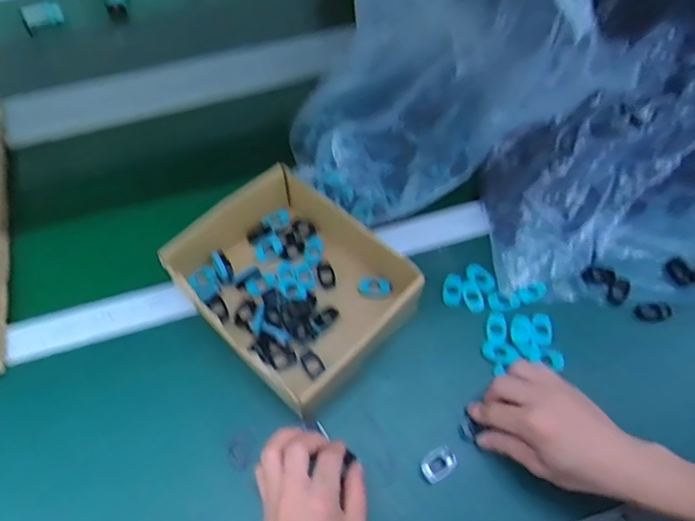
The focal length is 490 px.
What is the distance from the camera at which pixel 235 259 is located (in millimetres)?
556

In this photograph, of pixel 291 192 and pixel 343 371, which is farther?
pixel 291 192

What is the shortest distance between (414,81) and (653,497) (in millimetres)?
461

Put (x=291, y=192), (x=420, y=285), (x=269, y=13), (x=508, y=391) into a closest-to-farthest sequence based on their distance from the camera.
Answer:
(x=508, y=391) < (x=420, y=285) < (x=291, y=192) < (x=269, y=13)

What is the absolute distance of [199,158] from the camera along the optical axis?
2.196ft

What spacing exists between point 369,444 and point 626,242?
0.369 m

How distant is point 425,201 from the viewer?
0.558 meters

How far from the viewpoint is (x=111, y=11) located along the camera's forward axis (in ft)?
2.720

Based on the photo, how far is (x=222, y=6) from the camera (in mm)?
909

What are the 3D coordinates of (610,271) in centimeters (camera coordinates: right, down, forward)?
(28.0, 1.2, 55.1)

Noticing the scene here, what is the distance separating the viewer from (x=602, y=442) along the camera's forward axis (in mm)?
399

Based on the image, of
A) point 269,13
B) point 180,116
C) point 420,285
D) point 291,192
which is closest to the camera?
point 420,285

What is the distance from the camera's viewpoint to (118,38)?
2.852 ft

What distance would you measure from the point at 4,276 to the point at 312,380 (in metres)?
0.377

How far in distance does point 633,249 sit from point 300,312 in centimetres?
37.7

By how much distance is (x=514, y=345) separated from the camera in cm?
50.8

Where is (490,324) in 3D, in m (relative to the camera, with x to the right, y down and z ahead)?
(0.147, 0.067, 0.525)

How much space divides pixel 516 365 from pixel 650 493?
0.128 meters

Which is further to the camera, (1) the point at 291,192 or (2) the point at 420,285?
(1) the point at 291,192

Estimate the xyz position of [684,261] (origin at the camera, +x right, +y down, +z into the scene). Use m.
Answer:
(0.362, 0.001, 0.562)

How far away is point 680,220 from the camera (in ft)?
1.961

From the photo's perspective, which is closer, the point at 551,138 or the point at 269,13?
the point at 551,138

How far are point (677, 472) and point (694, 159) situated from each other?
371mm
